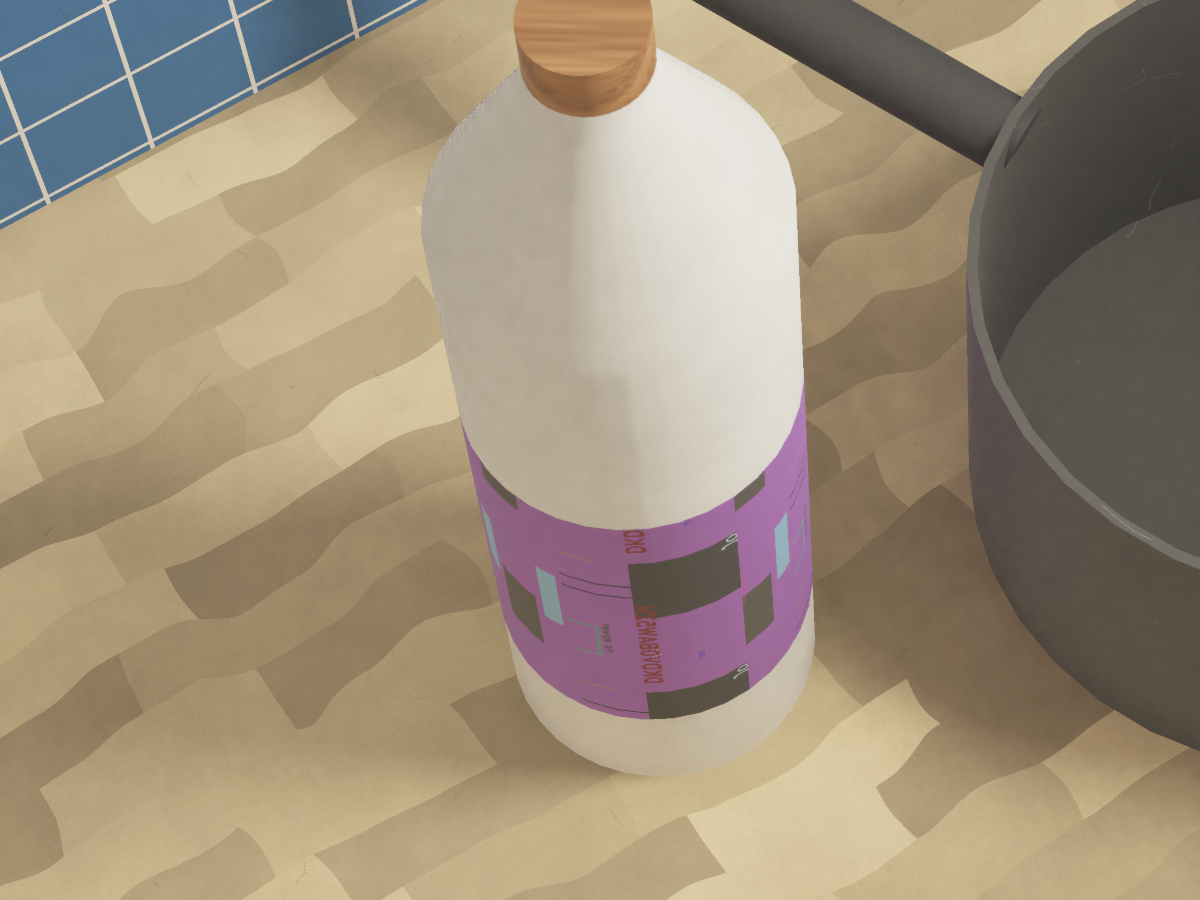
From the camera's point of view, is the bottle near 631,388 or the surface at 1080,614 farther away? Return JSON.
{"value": "surface at 1080,614"}

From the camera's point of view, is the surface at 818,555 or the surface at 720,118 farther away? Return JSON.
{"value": "surface at 818,555"}

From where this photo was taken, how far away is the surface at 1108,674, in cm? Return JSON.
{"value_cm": 100.8}

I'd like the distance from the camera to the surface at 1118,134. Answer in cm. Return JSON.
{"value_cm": 104.9}

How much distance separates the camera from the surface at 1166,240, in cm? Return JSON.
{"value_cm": 109.3}

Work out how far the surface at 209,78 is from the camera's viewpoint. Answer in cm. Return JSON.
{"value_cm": 112.8}

